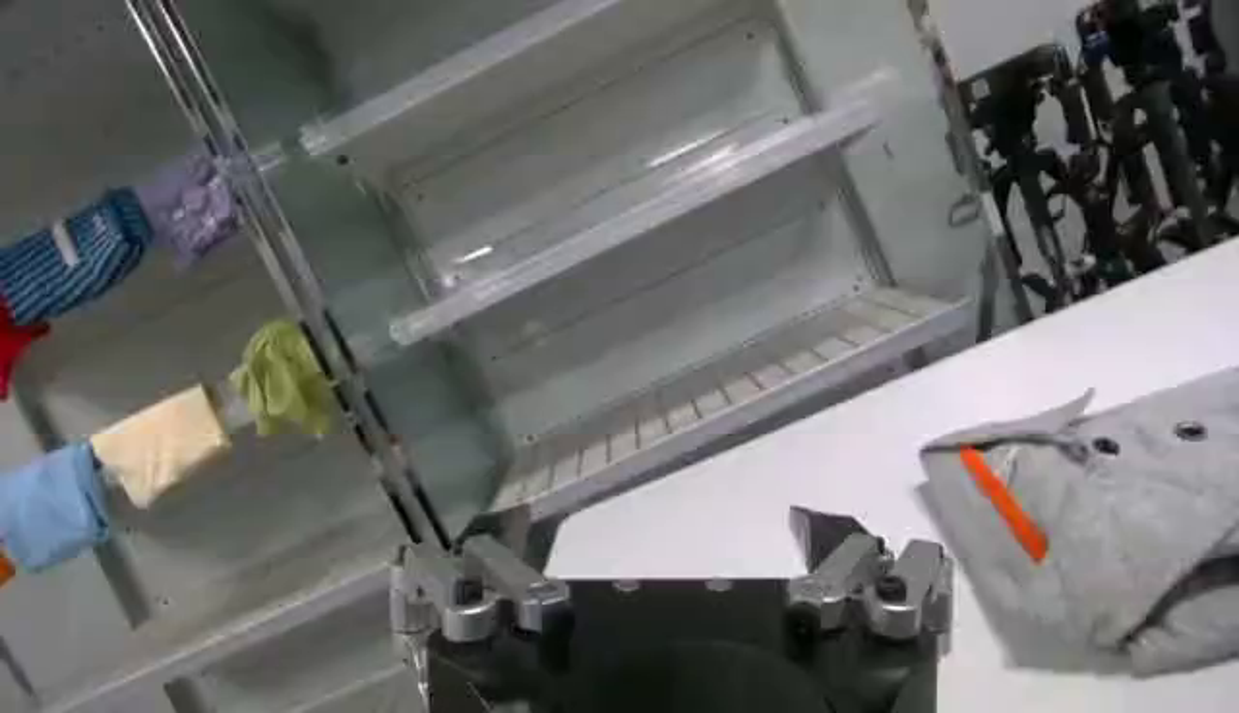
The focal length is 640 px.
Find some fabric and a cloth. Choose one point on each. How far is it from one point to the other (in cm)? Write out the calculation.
Fabric: at (281, 384), depth ≈ 104.3 cm
Cloth: at (161, 444), depth ≈ 109.1 cm
Offset across the image ≈ 25.7 cm
Depth offset = 109.1 - 104.3 = 4.8 cm
Total distance = √(offset across the image² + depth offset²) = √(25.7² + 4.8²) = 26.1 cm
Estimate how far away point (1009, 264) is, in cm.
92.5
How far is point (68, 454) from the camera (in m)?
1.115
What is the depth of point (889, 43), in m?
0.958
